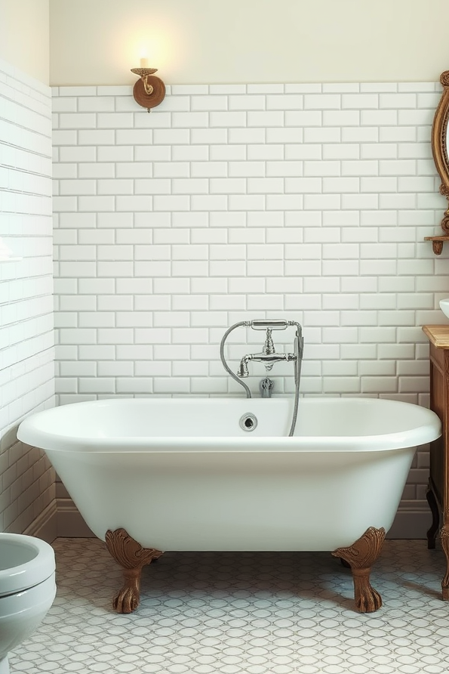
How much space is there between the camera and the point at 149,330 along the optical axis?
14.8 ft

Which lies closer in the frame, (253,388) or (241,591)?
(241,591)

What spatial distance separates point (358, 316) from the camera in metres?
4.40

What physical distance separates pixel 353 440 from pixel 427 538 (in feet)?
4.12

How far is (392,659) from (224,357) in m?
1.76

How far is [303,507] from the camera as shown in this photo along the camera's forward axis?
3.50 meters

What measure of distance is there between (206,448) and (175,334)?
122 centimetres

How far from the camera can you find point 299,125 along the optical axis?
4.35 meters

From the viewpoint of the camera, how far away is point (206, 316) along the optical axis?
14.7 ft

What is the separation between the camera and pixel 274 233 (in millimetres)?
4417

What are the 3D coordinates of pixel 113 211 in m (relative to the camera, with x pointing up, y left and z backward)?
(0.62, 0.55, -4.49)

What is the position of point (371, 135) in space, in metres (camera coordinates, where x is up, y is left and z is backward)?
(0.98, -0.72, -4.32)

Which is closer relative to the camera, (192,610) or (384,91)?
(192,610)

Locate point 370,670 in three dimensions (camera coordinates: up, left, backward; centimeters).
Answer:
(-112, -49, -308)

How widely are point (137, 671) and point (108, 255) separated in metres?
2.08

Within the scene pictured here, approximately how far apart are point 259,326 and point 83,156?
47.9 inches

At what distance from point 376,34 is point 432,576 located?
252 centimetres

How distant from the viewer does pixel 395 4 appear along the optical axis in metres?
4.24

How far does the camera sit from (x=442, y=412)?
3.80 metres

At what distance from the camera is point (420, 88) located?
4.27 metres
